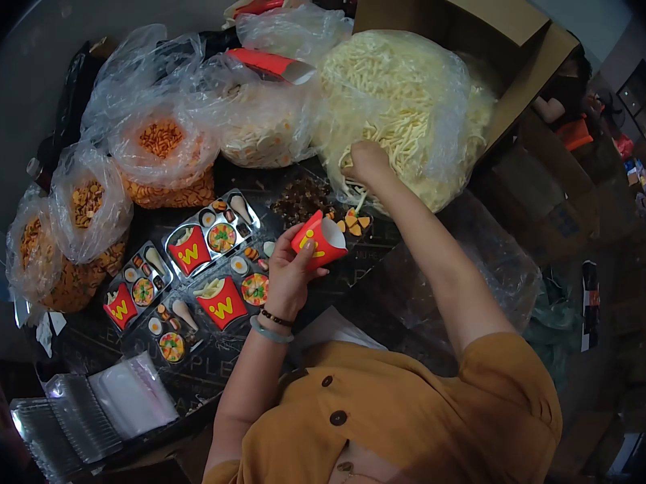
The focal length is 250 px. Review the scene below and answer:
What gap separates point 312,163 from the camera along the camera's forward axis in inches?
23.06

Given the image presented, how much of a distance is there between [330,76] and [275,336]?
1.647 ft

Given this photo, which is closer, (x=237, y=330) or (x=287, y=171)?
(x=237, y=330)

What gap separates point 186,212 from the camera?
47.4 centimetres

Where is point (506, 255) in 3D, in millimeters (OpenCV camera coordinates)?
(720, 53, 780)

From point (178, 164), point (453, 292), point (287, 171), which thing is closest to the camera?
point (453, 292)

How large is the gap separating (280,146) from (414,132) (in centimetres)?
27.5

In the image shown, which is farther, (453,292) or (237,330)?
(237,330)

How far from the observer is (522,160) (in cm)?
68.3

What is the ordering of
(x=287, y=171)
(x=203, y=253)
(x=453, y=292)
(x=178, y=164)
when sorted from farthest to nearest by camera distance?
(x=287, y=171), (x=203, y=253), (x=178, y=164), (x=453, y=292)

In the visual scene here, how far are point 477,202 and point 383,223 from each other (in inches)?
21.74

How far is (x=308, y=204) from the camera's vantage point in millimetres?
476

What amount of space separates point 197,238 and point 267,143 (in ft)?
0.731

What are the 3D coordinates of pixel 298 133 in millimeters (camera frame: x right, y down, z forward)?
(-47, -203, 435)

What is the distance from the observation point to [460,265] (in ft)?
0.997

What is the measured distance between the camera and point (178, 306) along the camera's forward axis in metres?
0.394

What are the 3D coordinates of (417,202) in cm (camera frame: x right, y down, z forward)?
(14.9, -6.3, 37.0)

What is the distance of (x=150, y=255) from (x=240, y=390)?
0.321 m

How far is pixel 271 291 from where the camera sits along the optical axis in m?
0.343

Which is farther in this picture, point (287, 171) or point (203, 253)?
point (287, 171)

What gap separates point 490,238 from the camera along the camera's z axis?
80.3 centimetres

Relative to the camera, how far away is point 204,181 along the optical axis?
0.466m

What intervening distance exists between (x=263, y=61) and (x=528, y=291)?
1.095 m
